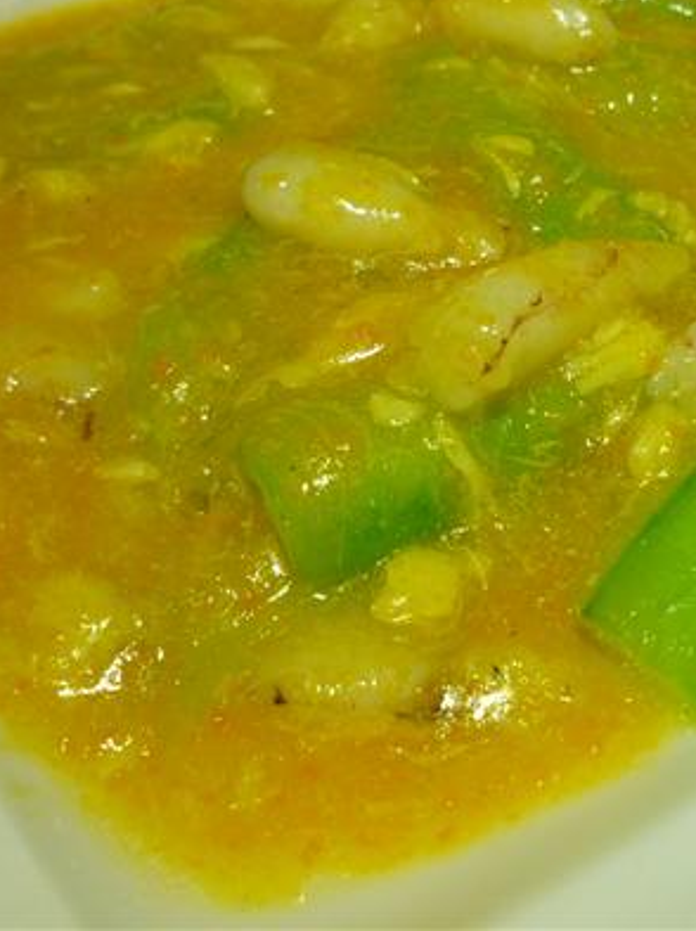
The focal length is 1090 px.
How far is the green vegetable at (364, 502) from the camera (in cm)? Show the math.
Endpoints: (263, 515), (436, 434)
Physical span ~ 2.9 cm
Apparent span = sqrt((436 - 263)**2 + (515 - 434)**2) = 191 px
Distance from the camera = focal length * physical span / apparent span = 1090 * 2.9 / 191 = 16.5 cm
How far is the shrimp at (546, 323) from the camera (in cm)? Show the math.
Endpoints: (426, 397), (672, 246)
Physical span ~ 5.1 cm
Apparent span = sqrt((672 - 426)**2 + (397 - 246)**2) = 289 px
Distance from the camera = focal length * physical span / apparent span = 1090 * 5.1 / 289 = 19.2 cm
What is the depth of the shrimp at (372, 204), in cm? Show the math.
Endpoints: (241, 188), (501, 230)
Physical span ~ 5.2 cm
Apparent span = sqrt((501 - 241)**2 + (230 - 188)**2) = 263 px
Distance from the camera = focal length * physical span / apparent span = 1090 * 5.2 / 263 = 21.6 cm
